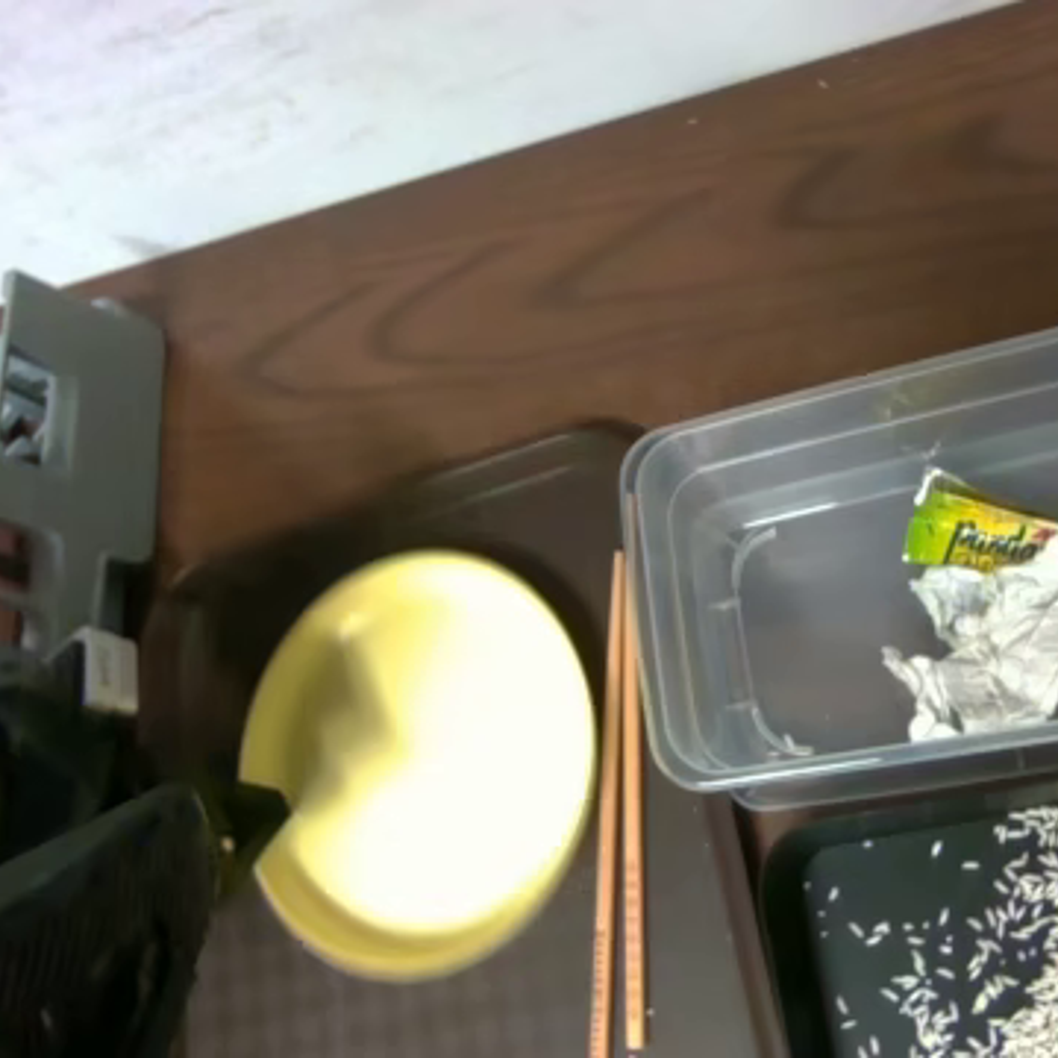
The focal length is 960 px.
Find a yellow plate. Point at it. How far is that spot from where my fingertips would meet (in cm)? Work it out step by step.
Where the fingertips would meet: at (668, 875), depth ≈ 9.5 cm
Yellow plate: at (421, 721), depth ≈ 45.7 cm
Ahead = object depth − fingertip depth = 45.7 − 9.5 = 36.2 cm
Right of the fingertips ≈ -11.9 cm
Down from the fingertips ≈ 5.9 cm
Straight-line distance = √(ahead² + right² + down²) = √(36.2² + (-11.9)² + 5.9²) = 38.6 cm
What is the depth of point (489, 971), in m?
0.412
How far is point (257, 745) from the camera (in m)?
0.474
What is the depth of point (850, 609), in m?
0.415
